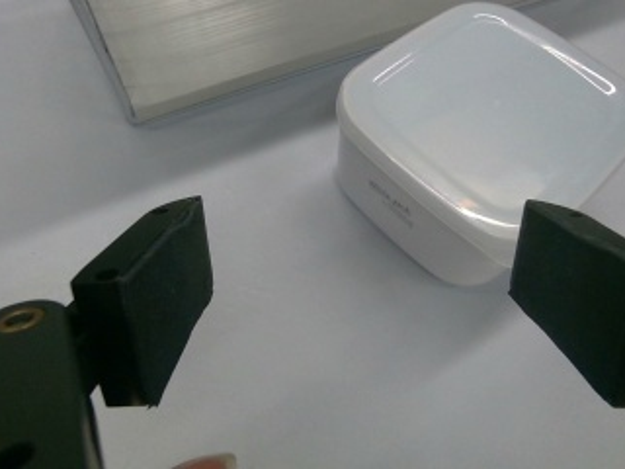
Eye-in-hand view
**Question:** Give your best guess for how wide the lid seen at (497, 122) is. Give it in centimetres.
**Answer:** 11.0 cm.

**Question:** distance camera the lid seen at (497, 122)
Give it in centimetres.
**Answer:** 18.4 cm.

